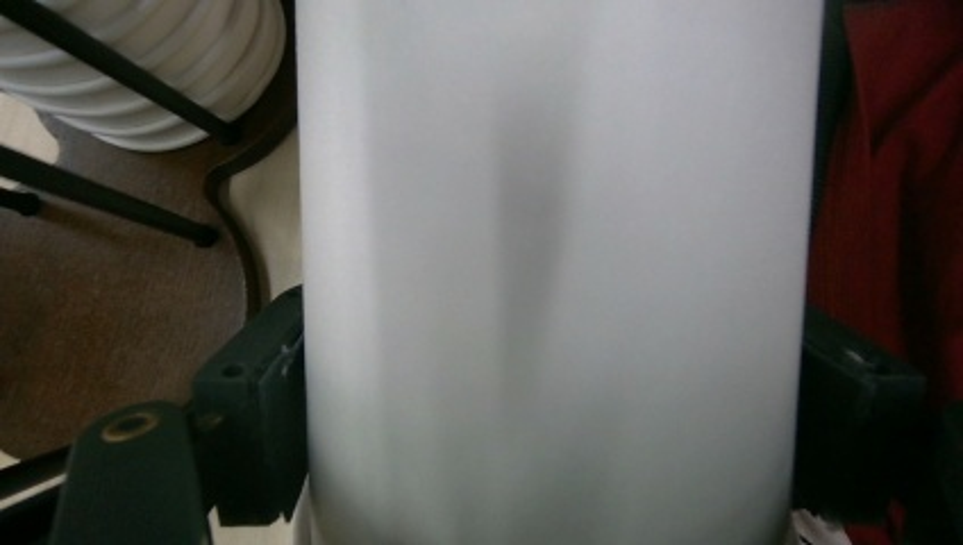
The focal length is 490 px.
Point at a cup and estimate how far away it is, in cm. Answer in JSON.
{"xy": [557, 273], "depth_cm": 5.0}
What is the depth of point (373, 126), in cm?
5.2
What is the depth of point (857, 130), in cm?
22.7
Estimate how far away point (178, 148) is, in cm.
17.8
